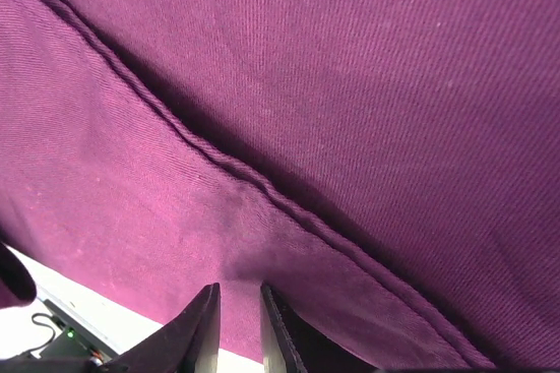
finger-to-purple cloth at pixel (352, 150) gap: 7.9 centimeters.
